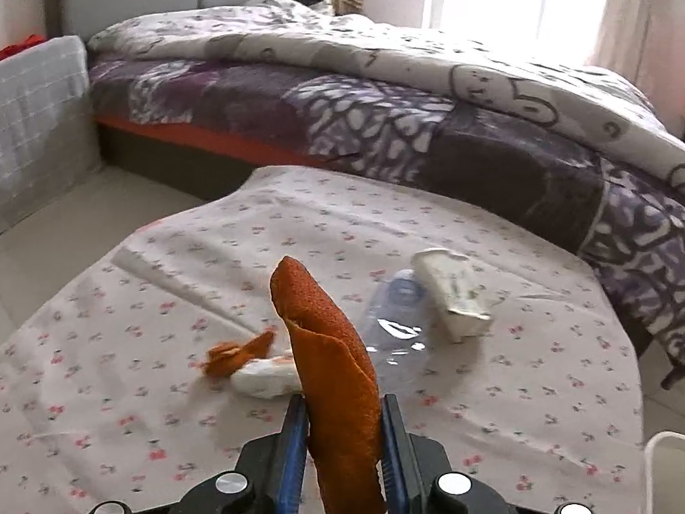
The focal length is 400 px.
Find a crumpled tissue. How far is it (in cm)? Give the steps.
Location: (264, 383)
Edge pixels: (260, 359), (268, 398)
Size in the image = sqrt((268 - 260)^2 + (398 - 359)^2) = 40 px
True size ≈ 3.1 cm
Distance from the camera = focal length * true size / size in the image = 400 * 3.1 / 40 = 31.0 cm
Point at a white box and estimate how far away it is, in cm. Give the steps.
Location: (453, 291)
Edge pixels: (433, 248), (476, 336)
Size in the image = sqrt((476 - 433)^2 + (336 - 248)^2) = 98 px
True size ≈ 8.8 cm
Distance from the camera = focal length * true size / size in the image = 400 * 8.8 / 98 = 35.9 cm
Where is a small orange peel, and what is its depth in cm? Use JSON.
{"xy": [235, 357], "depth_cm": 32.0}
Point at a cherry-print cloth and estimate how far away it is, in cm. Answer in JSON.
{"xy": [189, 471], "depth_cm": 26.3}
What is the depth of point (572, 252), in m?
0.524
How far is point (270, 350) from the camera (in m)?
0.346
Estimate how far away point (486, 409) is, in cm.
31.4
